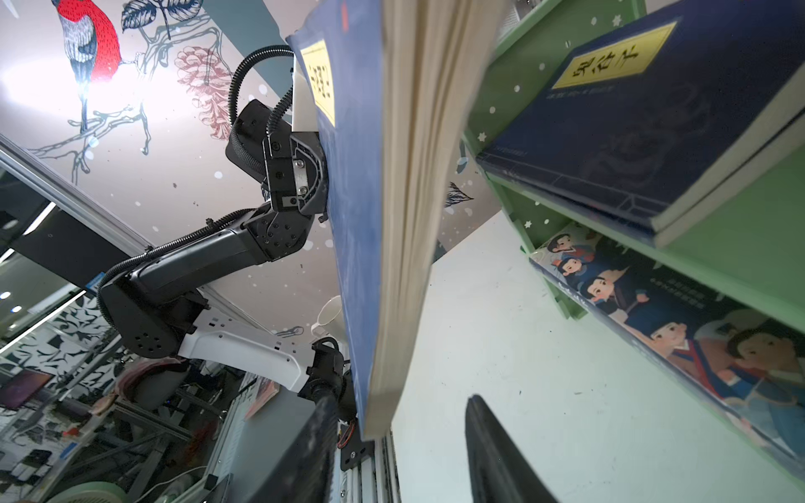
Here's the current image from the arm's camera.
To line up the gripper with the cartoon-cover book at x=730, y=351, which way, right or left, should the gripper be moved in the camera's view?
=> right
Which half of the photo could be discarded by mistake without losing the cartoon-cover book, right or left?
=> left
